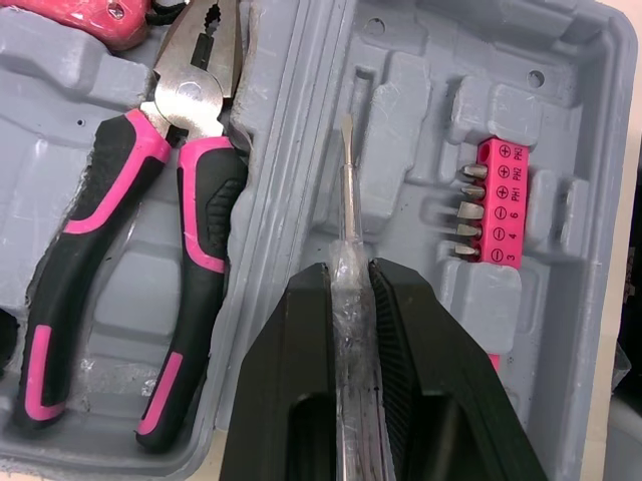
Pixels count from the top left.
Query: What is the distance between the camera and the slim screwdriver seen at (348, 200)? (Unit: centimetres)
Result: Roughly 11.2 centimetres from the viewpoint.
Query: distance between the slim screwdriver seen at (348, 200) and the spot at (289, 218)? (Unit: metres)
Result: Looks like 0.027 metres.
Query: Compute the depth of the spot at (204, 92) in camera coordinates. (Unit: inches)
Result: Close to 5.3 inches.
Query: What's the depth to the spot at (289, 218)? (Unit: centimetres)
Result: 13.2 centimetres.
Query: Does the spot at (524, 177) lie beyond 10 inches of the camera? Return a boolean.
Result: False
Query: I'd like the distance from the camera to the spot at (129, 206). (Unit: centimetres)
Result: Maybe 12.9 centimetres.
